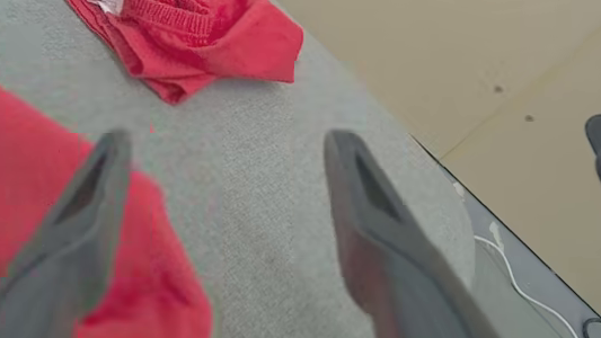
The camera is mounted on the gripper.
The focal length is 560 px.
depth of the spot at pixel (220, 108): 15.8in.
distant one of the spot at pixel (253, 26), the spot at pixel (209, 249): The spot at pixel (253, 26).
distance from the spot at pixel (126, 12) to the spot at pixel (253, 26): 3.7in.
the spot at pixel (229, 139) distance to camera: 15.4in.
